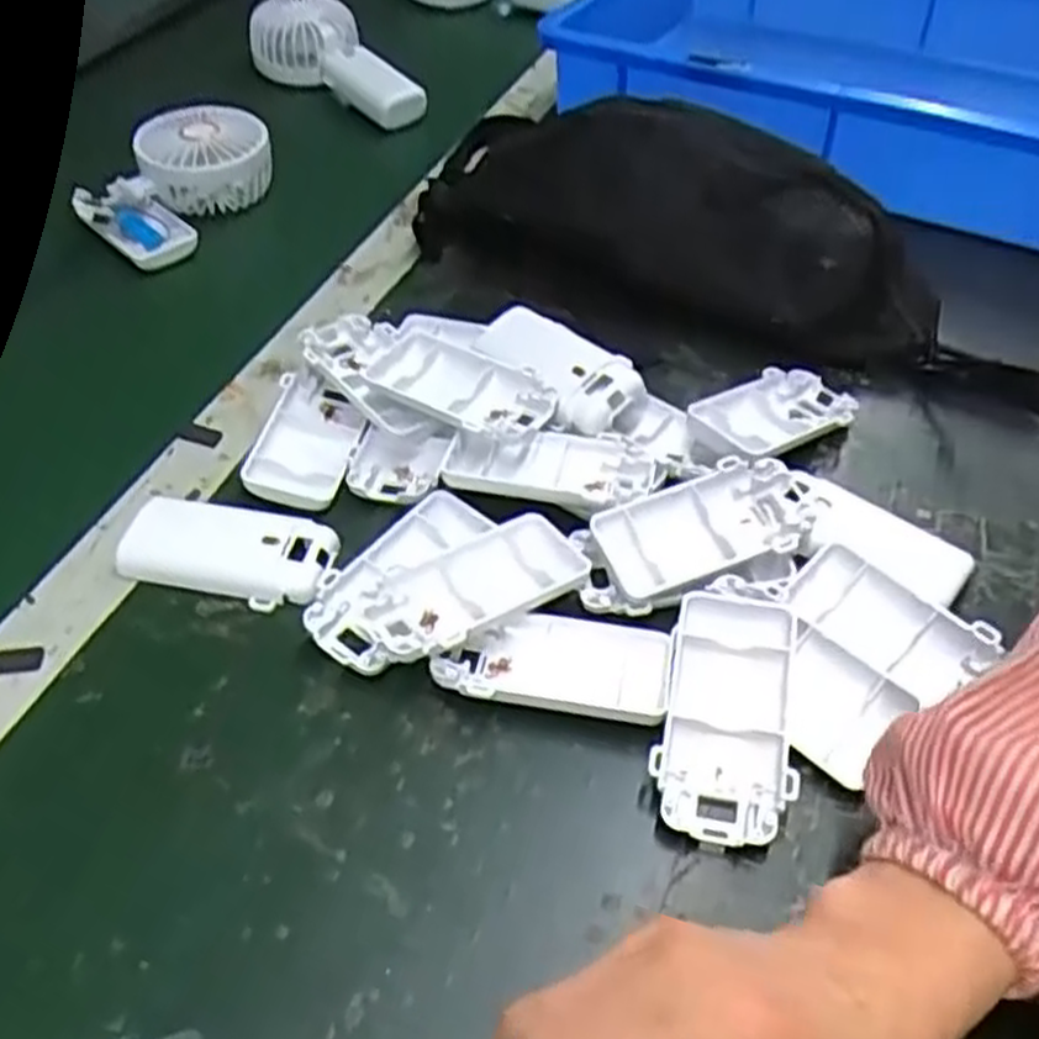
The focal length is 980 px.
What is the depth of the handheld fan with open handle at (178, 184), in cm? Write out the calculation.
Edges: (112, 248), (251, 112)
Physical span ≈ 13.1 cm
Apparent span = √((251 − 112)² + (248 − 112)²) = 194 px
Distance = focal length × physical span / apparent span = 980 × 13.1 / 194 = 66.2 cm
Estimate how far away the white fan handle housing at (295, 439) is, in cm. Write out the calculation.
Edges: (319, 376), (262, 499)
Physical span ≈ 6.7 cm
Apparent span = √((319 − 262)² + (499 − 376)²) = 136 px
Distance = focal length × physical span / apparent span = 980 × 6.7 / 136 = 48.3 cm
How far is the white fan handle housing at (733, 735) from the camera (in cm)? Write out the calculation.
Edges: (752, 599), (715, 846)
Physical span ≈ 9.5 cm
Apparent span = √((752 − 715)² + (846 − 599)²) = 250 px
Distance = focal length × physical span / apparent span = 980 × 9.5 / 250 = 37.2 cm
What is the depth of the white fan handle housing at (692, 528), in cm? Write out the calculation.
Edges: (580, 592), (800, 500)
Physical span ≈ 10.4 cm
Apparent span = √((800 − 580)² + (592 − 500)²) = 238 px
Distance = focal length × physical span / apparent span = 980 × 10.4 / 238 = 42.8 cm
